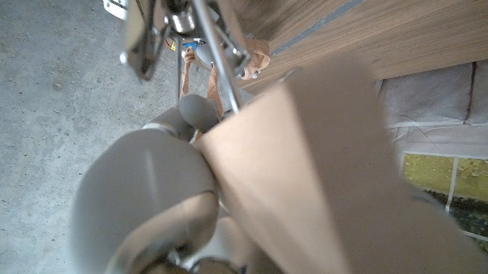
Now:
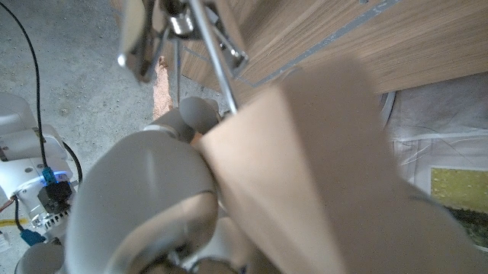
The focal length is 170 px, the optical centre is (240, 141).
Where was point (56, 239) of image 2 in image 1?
hidden
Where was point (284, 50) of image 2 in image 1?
[277, 33]
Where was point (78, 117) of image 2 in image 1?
[72, 92]
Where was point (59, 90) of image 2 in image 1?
[51, 63]
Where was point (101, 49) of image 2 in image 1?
[93, 22]
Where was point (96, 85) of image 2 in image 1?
[89, 60]
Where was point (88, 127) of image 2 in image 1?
[82, 103]
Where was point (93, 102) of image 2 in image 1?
[87, 78]
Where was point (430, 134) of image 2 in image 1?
[408, 122]
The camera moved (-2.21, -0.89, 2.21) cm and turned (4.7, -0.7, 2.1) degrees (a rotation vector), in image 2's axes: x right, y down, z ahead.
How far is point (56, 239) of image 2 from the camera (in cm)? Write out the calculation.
Same point in image 1: hidden, so can't triangulate
Depth ~ 24.1 cm
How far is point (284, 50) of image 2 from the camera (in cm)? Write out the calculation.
Same point in image 1: (277, 33)
Lens distortion: small, but non-square pixels can throw off triangulation
Depth ~ 44.1 cm
